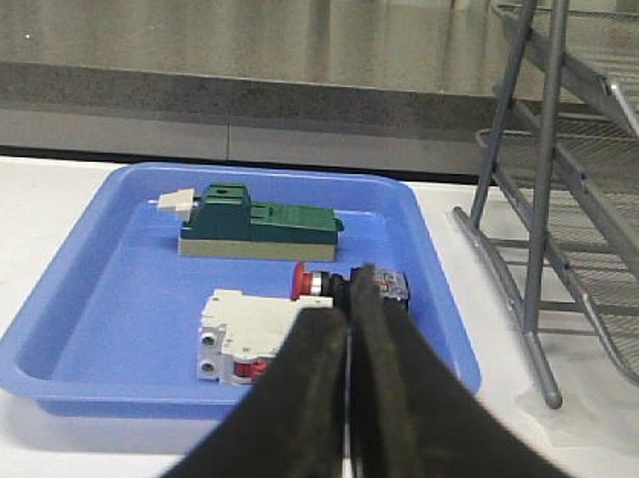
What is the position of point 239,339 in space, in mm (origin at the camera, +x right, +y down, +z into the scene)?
(-44, 55, 419)

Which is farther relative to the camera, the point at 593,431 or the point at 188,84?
the point at 188,84

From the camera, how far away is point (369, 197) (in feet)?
2.205

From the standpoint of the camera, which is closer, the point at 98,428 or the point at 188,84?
the point at 98,428

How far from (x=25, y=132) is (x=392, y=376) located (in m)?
0.723

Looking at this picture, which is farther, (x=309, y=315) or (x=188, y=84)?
(x=188, y=84)

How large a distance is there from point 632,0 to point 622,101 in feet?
3.541

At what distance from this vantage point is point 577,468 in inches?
15.94

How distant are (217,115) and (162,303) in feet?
0.889

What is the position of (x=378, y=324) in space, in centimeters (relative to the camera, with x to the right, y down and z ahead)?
(0.9, 1.2, 11.1)

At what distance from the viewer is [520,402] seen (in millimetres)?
452

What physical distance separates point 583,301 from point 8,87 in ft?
1.834

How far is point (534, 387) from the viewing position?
465 millimetres

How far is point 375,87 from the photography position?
0.724m

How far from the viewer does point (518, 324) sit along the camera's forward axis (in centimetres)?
51.0

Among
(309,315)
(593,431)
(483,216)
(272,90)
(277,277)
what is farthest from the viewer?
(272,90)

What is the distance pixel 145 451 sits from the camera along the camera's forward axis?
0.393m

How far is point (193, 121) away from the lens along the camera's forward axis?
2.414ft

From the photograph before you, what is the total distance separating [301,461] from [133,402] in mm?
327

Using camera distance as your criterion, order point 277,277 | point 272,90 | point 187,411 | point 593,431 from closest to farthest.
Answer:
point 187,411, point 593,431, point 277,277, point 272,90

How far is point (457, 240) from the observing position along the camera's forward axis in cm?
64.6

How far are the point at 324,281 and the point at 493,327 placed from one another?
12.6 cm

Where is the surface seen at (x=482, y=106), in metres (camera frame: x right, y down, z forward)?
(0.160, -0.131, 0.725)
